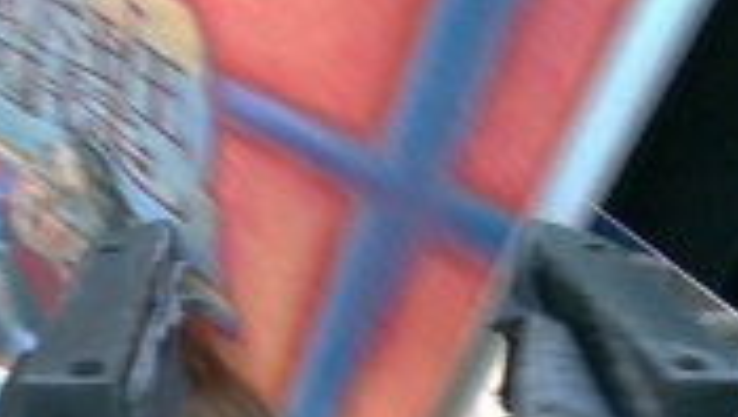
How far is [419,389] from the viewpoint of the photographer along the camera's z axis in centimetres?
11.7

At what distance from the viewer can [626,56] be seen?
0.327ft

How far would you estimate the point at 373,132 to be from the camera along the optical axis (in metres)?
0.11

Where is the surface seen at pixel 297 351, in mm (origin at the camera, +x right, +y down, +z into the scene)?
(-10, 19, 123)

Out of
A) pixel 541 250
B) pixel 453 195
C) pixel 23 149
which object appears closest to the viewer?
pixel 541 250

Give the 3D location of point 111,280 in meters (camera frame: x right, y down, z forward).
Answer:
(-0.025, 0.007, 0.087)

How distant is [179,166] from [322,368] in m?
0.03

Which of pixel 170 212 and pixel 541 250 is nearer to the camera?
pixel 541 250

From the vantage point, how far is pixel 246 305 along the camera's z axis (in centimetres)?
12.4

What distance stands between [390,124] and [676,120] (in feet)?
6.82

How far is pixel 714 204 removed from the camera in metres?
1.88

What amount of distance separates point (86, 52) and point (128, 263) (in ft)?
0.15

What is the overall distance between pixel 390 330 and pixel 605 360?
0.130ft

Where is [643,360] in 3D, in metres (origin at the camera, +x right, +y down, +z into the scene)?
(0.021, 0.012, 0.075)

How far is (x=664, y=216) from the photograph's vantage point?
204.1 cm

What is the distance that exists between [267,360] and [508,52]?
0.05 m

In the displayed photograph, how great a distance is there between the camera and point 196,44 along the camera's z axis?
0.386 ft

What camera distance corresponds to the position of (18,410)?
0.07 m

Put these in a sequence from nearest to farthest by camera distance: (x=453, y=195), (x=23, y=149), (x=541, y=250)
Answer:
(x=541, y=250) → (x=453, y=195) → (x=23, y=149)

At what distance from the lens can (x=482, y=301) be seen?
0.10 meters

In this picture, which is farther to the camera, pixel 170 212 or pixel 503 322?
pixel 170 212
